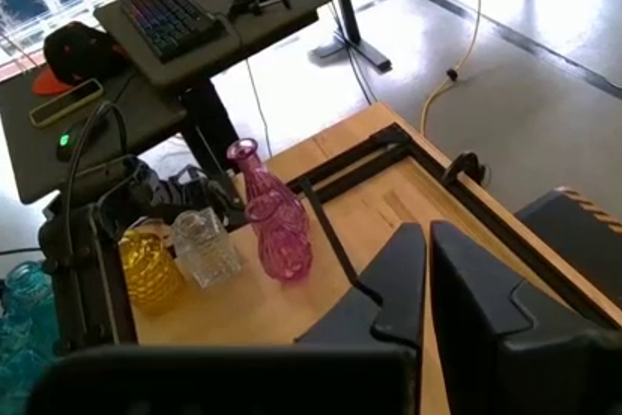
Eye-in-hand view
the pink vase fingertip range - 41 centimetres
